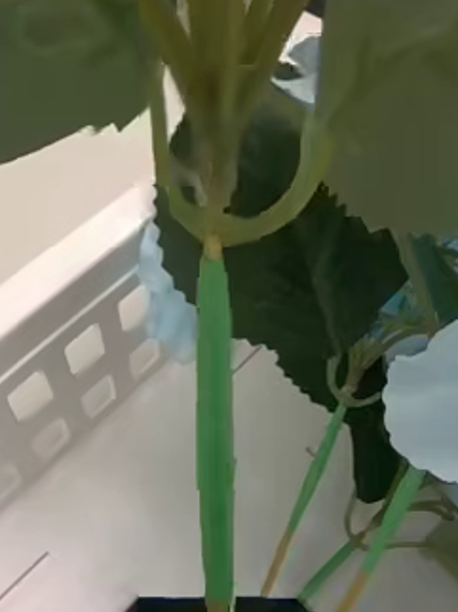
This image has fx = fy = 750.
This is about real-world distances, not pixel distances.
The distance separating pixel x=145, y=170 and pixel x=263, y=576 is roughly 21.4 centimeters.
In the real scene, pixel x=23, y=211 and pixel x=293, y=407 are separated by 17.1 centimeters, point to point.
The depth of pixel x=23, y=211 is 38.4 centimeters.
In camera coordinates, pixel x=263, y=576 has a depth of 30.5 centimeters.
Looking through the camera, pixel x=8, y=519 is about 30.6 centimeters away.
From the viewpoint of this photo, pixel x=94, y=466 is 32.0 centimeters away.
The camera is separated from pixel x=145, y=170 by 40.1 centimeters.
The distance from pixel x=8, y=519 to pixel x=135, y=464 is 5.5 centimeters.
